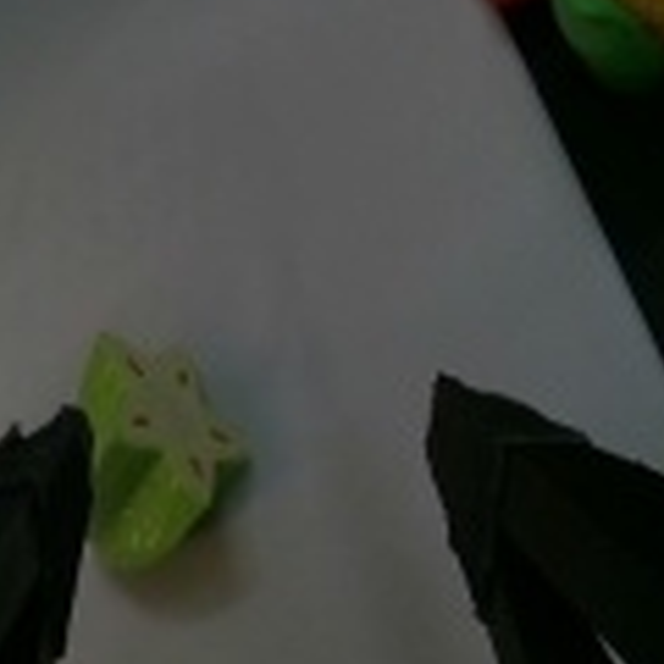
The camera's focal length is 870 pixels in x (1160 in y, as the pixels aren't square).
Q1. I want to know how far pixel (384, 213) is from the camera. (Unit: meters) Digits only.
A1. 0.217

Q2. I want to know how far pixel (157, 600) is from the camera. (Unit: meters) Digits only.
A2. 0.216

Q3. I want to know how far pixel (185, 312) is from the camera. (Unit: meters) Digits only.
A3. 0.226

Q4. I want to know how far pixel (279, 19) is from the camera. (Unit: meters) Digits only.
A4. 0.232

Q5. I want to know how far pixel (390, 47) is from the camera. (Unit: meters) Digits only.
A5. 0.223

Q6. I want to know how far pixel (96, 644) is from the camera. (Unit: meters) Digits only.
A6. 0.218

